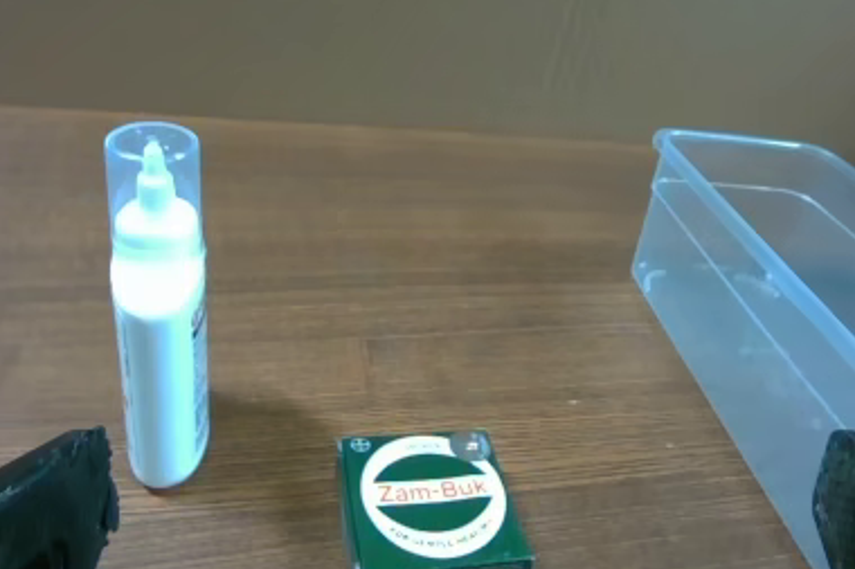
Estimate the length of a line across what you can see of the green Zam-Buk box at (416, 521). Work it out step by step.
Physical size ≈ 6.4 cm
Endpoints: (345, 527), (516, 513)
Size in the image = sqrt((516 - 345)^2 + (527 - 513)^2) = 172 px
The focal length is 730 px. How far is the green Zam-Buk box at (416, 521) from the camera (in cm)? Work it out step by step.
Distance from the camera = focal length * physical size / size in the image = 730 * 6.4 / 172 = 27.2 cm
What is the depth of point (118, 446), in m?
0.301
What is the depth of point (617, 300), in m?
0.462
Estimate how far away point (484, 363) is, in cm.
38.8
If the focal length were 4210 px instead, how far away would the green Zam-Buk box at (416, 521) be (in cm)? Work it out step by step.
Distance from the camera = focal length * physical size / size in the image = 4210 * 6.4 / 172 = 156.7 cm
